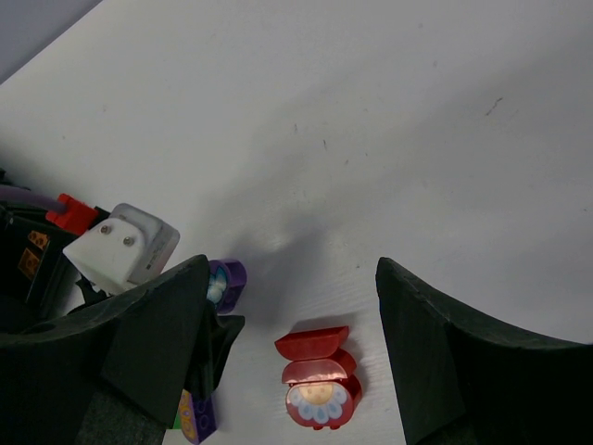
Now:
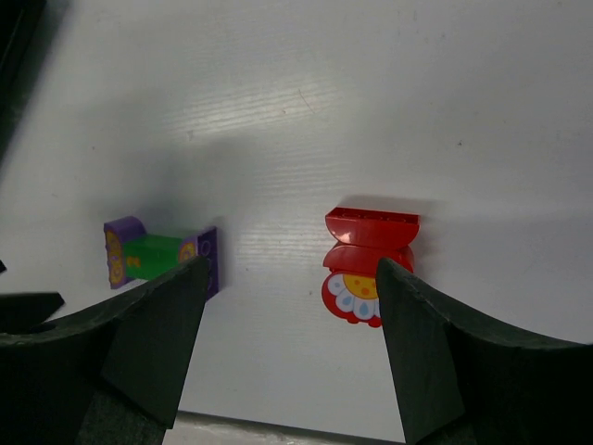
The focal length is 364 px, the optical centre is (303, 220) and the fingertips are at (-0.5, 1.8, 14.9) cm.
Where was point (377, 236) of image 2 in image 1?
[315, 349]
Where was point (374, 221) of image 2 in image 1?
[313, 337]
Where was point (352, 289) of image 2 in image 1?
[308, 398]
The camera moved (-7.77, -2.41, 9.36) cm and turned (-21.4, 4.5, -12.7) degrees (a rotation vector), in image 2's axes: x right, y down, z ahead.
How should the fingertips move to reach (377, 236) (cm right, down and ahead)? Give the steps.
Same point in image 1: (315, 349)
Lens distortion: small
With the camera's turn undone = (315, 349) rotated by (21.4, -4.5, 12.7) degrees = (274, 206)
Shift in x = 274 - 377 = -103 px
Pixels from centre = 274 - 303 = -29 px
Depth = (focal length * move right - pixels from centre * move ahead) / shift = (364 * (-7.77) - (-29) * 9.36) / (-103) = (-2828.28 - (-271.44)) / (-103) = -2556.84 / (-103) = 24.8 cm
Right of the camera = (x - centre x) * depth / focal length = (377 - 303) * 24.8 / 364 = 5.0 cm
Down from the camera = (y - centre y) * depth / focal length = (236 - 220) * 24.8 / 364 = 1.1 cm
From the fingertips = (right, down, depth) - fingertips = (5.0, 1.1, 24.8) - (-0.5, 1.8, 14.9) = (5.5, -0.7, 9.9) cm
Between the fingers? no
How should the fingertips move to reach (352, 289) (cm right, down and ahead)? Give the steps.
Same point in image 1: (308, 398)
Lens distortion: small
With the camera's turn undone = (308, 398) rotated by (21.4, -4.5, 12.7) degrees = (259, 245)
Shift in x = 259 - 352 = -93 px
Pixels from centre = 259 - 303 = -44 px
Depth = (focal length * move right - pixels from centre * move ahead) / shift = (364 * (-7.77) - (-44) * 9.36) / (-93) = (-2828.28 - (-411.84)) / (-93) = -2416.44 / (-93) = 26.0 cm
Right of the camera = (x - centre x) * depth / focal length = (352 - 303) * 26.0 / 364 = 3.5 cm
Down from the camera = (y - centre y) * depth / focal length = (289 - 220) * 26.0 / 364 = 4.9 cm
From the fingertips = (right, down, depth) - fingertips = (3.5, 4.9, 26.0) - (-0.5, 1.8, 14.9) = (4.0, 3.1, 11.1) cm
Between the fingers? no
